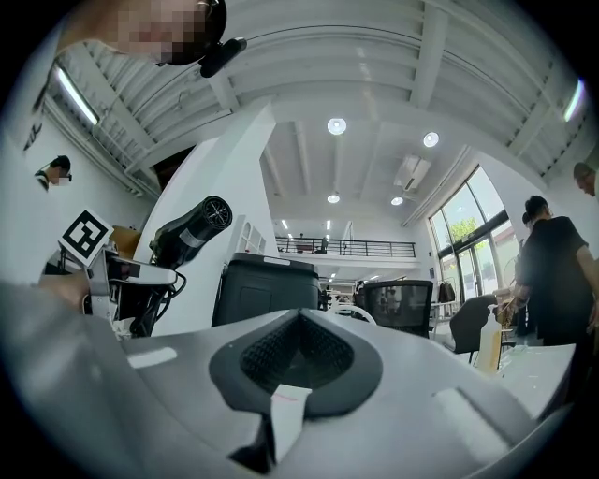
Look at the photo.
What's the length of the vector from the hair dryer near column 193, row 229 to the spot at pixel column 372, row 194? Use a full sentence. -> Going straight from the hair dryer near column 193, row 229 to the spot at pixel column 372, row 194 covers 7.14 m.
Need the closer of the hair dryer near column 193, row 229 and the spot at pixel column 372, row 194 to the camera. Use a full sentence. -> Comparing how far the hair dryer near column 193, row 229 and the spot at pixel column 372, row 194 are from the camera, the nearer is the hair dryer near column 193, row 229.
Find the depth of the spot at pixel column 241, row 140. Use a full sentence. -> The estimated depth of the spot at pixel column 241, row 140 from the camera is 0.68 m.
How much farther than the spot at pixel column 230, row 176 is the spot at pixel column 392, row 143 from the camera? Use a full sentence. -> The spot at pixel column 392, row 143 is farther from the camera than the spot at pixel column 230, row 176 by 3.11 m.
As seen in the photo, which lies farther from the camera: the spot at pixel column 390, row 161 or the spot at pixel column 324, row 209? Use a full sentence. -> Of the spot at pixel column 390, row 161 and the spot at pixel column 324, row 209, the one sitting further away is the spot at pixel column 324, row 209.
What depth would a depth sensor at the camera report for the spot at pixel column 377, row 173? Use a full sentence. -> The distance from the camera to the spot at pixel column 377, row 173 comes out to 5.02 m.
